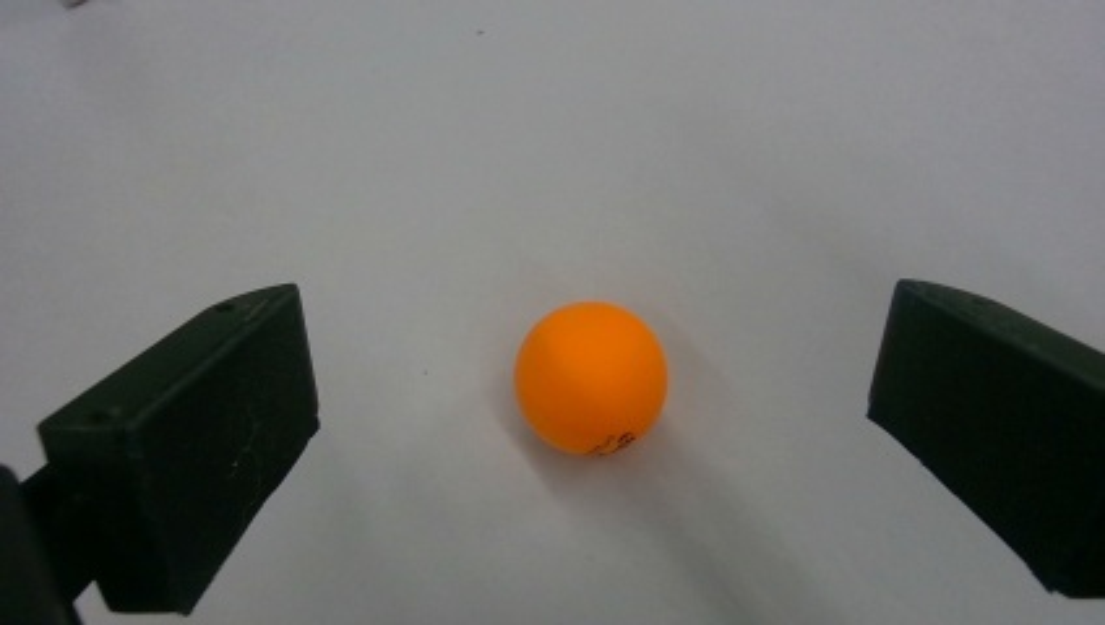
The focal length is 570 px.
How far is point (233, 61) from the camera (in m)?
0.240
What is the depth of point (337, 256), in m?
0.195
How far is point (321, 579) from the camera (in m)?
0.151
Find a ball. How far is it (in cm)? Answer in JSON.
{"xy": [590, 378], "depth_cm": 13.4}
